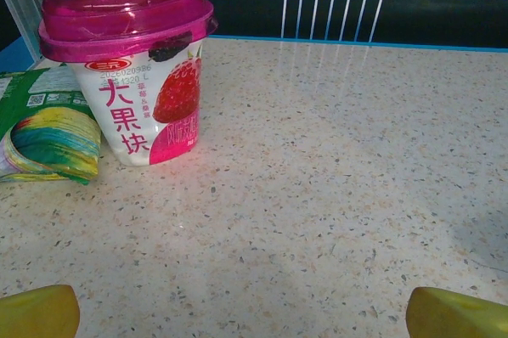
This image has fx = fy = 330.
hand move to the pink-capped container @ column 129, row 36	left: 2 in / up: 3 in / forward: 4 in
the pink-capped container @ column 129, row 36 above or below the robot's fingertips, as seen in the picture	above
